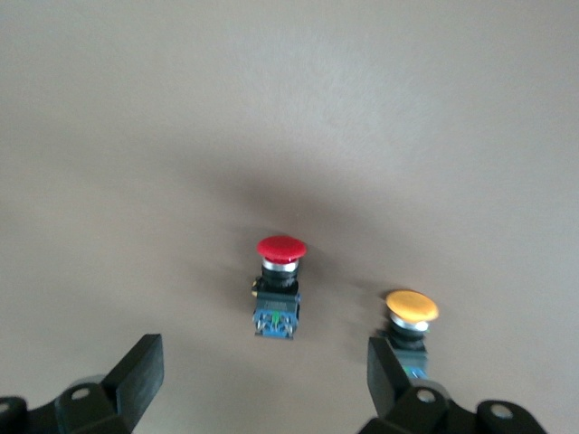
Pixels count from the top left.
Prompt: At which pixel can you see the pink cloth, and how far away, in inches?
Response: I don't see a pink cloth.

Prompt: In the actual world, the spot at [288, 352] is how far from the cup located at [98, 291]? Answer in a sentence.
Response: I'd need a view that shows the cup, and this one doesn't.

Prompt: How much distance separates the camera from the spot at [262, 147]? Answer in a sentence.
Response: The range from the camera to the spot at [262, 147] is 11.0 in.

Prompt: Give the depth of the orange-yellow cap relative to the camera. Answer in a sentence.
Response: Seen from the camera, the orange-yellow cap lies at a depth of 10.7 in.

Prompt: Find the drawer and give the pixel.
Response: I can't spot any drawer.

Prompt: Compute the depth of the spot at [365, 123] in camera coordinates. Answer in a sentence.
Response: The estimated depth of the spot at [365, 123] from the camera is 10.6 in.

